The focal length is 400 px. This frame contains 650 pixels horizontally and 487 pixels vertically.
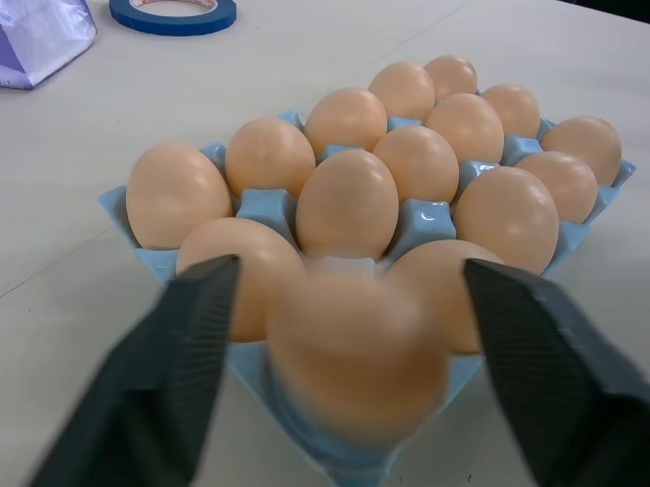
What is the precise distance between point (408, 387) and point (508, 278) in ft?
0.101

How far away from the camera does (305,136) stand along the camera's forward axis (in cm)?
19.4

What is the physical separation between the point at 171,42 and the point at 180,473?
37.0 cm

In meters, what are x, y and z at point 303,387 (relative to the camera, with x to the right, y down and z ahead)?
(-0.004, 0.032, 0.090)

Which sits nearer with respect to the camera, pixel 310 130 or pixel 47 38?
pixel 310 130

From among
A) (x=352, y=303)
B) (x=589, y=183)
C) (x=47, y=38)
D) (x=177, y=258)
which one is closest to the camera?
(x=352, y=303)

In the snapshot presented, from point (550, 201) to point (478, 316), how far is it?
0.085m

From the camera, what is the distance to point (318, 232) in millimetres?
141

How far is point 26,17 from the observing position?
27.1 centimetres

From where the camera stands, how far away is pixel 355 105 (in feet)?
0.612

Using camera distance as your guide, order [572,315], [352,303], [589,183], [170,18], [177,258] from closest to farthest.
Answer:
[572,315] → [352,303] → [177,258] → [589,183] → [170,18]

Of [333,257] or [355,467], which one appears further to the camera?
[333,257]

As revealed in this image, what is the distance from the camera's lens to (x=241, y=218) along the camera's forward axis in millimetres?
135

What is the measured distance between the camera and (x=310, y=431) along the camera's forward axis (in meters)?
0.095

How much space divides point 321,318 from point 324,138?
0.384ft

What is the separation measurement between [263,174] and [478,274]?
0.307 feet

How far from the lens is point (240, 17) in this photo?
0.407m

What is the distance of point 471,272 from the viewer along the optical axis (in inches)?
3.77

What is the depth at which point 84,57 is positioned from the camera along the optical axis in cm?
31.3

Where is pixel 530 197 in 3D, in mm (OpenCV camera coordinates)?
(77, -17, 146)

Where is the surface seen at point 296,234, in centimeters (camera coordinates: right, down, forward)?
(-1.0, -0.3, 15.1)

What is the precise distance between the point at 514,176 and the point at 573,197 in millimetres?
33

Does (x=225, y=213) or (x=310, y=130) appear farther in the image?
(x=310, y=130)
